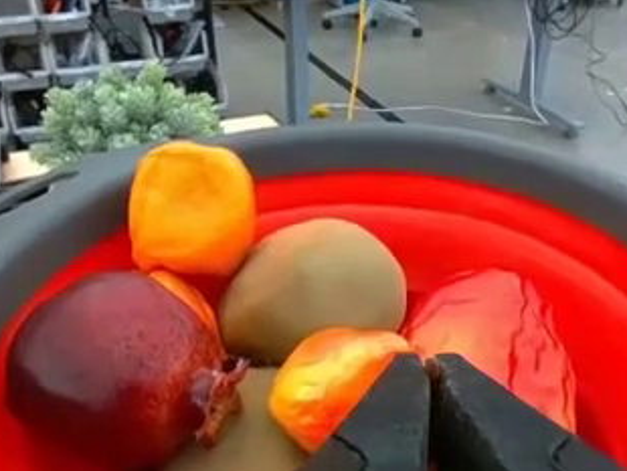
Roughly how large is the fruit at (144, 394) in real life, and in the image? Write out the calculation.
True span ≈ 5.0 cm
Edges: (33, 311), (208, 442)
Apparent span = √((208 - 33)² + (442 - 311)²) = 219 px
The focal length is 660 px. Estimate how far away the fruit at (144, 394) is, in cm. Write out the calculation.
Distance = focal length · true span / apparent span = 660 · 5.0 / 219 = 15.1 cm
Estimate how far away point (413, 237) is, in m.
0.236
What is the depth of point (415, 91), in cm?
334.8
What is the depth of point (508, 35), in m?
4.221
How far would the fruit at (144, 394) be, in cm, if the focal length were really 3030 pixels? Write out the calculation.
Distance = focal length · true span / apparent span = 3030 · 5.0 / 219 = 69.2 cm
